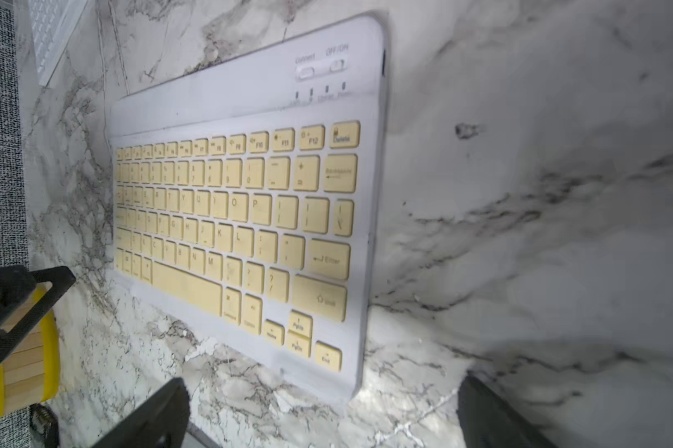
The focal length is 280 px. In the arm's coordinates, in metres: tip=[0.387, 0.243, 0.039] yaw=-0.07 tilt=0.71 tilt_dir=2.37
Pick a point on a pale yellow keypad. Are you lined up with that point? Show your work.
Pale yellow keypad: at (258, 138)
Where the gripper would land if lowered vertically: (365, 364)
Gap right in the image ≈ -0.061 m
Gap up in the image ≈ 0.100 m
Image right, in the arm's axes = (cos(yaw), sin(yaw)) = (cos(-0.07), sin(-0.07)) = (0.998, -0.070)
Image up, in the arm's axes = (-sin(yaw), cos(yaw)) = (0.070, 0.998)
Move = gap right × image right + gap up × image up = -0.061 × (0.998, -0.070) + 0.100 × (0.070, 0.998) = (-0.054, 0.104) m
Goal = tip + move = (0.387, 0.243) + (-0.054, 0.104) = (0.333, 0.347) m
Length of the move = √((-0.054)² + 0.104²) = 0.117 m
Lined up (within 0.02 m)? 0.117 ≥ 0.02, so no
